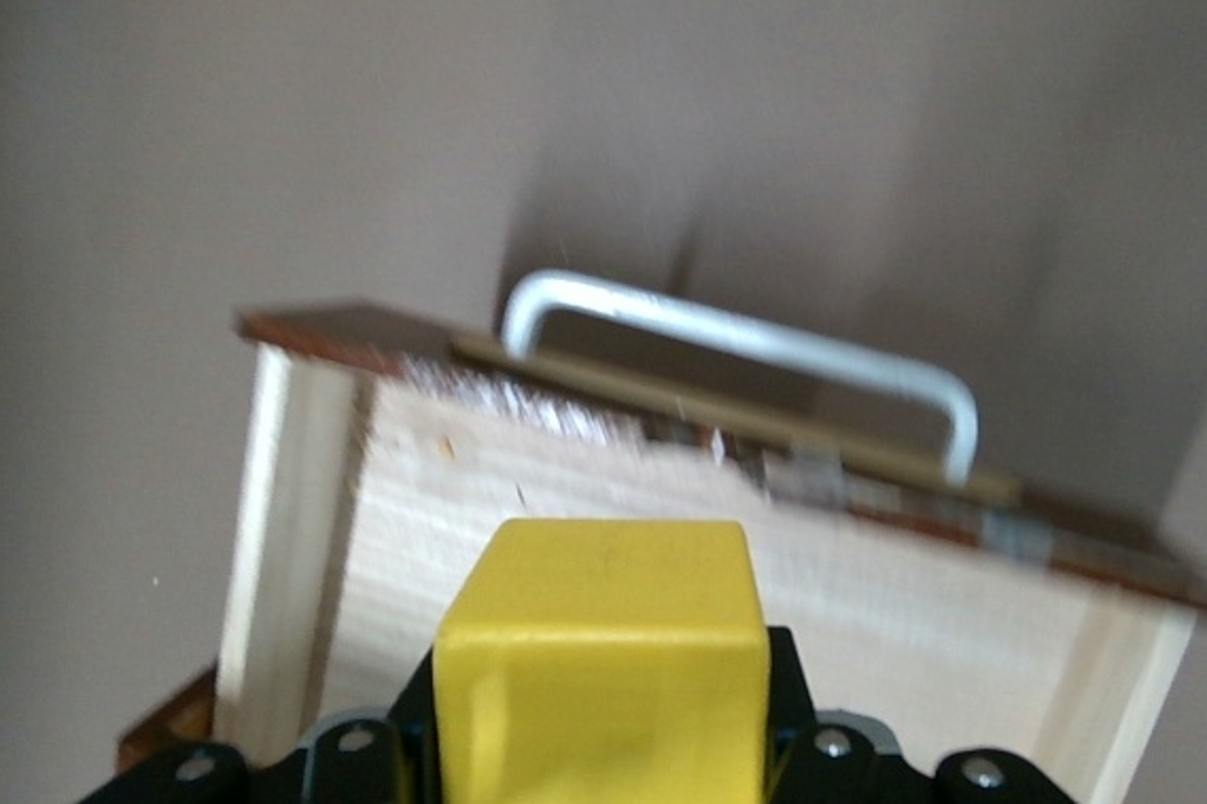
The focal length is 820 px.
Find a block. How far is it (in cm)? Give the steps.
Pixel: (595, 698)
Opposite edges: (438, 698), (766, 698)
Span in pixels = 766 - 438 = 328 px
Physical span ~ 5.0 cm
Depth = focal length * physical span / span in pixels = 820 * 5.0 / 328 = 12.5 cm
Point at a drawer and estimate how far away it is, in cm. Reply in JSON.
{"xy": [565, 476], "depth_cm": 33.4}
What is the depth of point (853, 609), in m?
0.324
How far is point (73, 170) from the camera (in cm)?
48.1
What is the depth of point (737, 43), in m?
0.396
